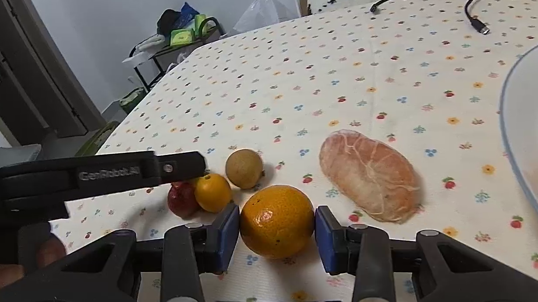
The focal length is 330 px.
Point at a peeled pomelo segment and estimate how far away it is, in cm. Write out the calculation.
Location: (370, 182)
Edges: (350, 199), (393, 148)
Size in pixels = sqrt((393 - 350)^2 + (199 - 148)^2) = 67 px
Physical size: about 3.6 cm
Distance from the camera = focal length * physical size / size in pixels = 330 * 3.6 / 67 = 17.7 cm
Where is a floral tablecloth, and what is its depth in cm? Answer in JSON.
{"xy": [357, 72], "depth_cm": 28.8}
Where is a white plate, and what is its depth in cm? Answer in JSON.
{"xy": [532, 89], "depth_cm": 14.9}
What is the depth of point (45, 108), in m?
2.561
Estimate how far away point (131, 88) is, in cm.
240.2
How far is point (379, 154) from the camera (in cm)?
17.2
